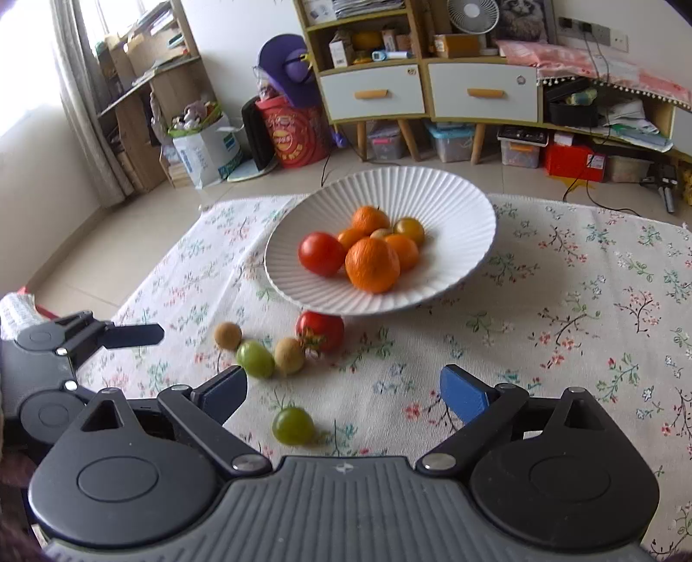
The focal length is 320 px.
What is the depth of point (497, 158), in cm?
104.6
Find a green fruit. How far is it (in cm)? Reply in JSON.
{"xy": [255, 358], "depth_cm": 23.5}
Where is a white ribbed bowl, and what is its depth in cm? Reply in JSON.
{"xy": [459, 203], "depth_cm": 28.4}
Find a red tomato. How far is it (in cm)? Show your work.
Position in the image: (321, 330)
Opposite edges: (295, 328), (343, 337)
Size in the image = √((343 − 295)² + (337 − 328)²) = 49 px
True size ≈ 3.6 cm
Distance from the camera = focal length × true size / size in the image = 320 × 3.6 / 49 = 23.5 cm
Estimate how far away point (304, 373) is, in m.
0.242
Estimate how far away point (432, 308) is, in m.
0.252
